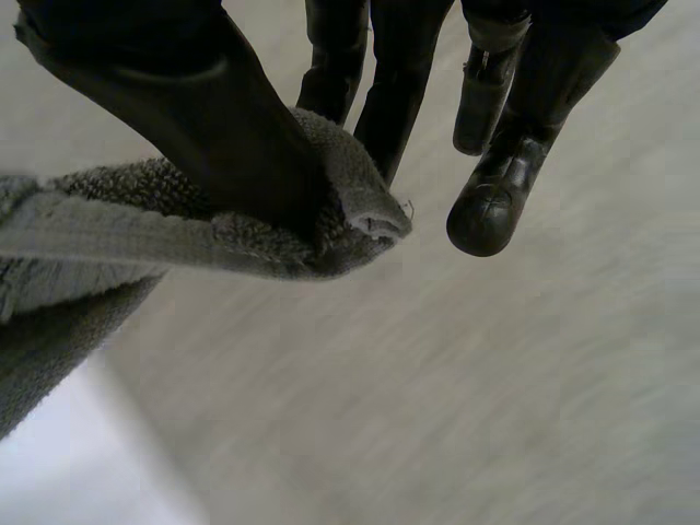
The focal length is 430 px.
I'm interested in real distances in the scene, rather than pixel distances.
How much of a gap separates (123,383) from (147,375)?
0.122 feet

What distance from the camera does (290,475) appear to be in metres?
0.542

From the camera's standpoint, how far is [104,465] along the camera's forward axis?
1.598ft

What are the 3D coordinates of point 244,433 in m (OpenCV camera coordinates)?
(-0.131, 0.226, 0.554)

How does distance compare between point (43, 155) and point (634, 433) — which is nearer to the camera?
point (634, 433)

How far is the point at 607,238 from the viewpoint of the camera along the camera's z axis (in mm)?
514

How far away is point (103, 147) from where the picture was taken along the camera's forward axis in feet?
2.017

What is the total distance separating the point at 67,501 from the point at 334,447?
0.935 ft

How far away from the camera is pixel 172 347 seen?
57.7cm

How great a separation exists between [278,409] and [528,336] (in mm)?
324

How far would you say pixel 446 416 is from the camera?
523 mm

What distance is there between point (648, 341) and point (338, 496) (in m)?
0.414

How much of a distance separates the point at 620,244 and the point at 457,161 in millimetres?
218

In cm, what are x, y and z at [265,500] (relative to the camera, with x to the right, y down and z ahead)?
(-10.3, 30.7, 54.4)

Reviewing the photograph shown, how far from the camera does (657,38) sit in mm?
528

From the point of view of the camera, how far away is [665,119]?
0.517 m

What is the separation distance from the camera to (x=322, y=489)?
0.535m

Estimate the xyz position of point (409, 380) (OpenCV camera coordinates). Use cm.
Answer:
(7.8, 15.0, 53.2)

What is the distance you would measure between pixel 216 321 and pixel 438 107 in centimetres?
40.3
